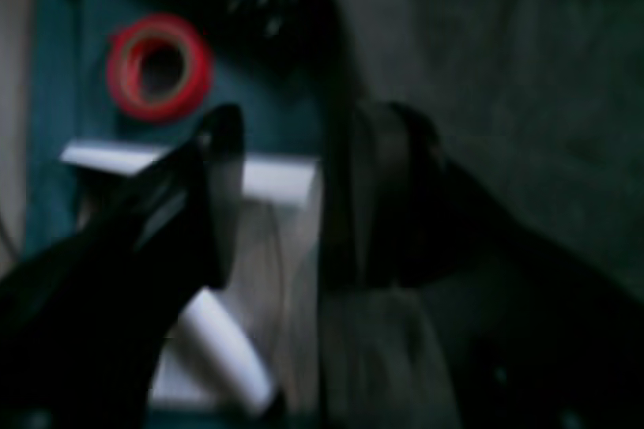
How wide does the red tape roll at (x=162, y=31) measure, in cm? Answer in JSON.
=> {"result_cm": 5.0}
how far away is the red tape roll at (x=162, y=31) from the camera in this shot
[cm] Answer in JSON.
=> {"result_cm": 20.5}
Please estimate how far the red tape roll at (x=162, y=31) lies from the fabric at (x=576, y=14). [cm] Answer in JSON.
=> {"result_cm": 19.2}
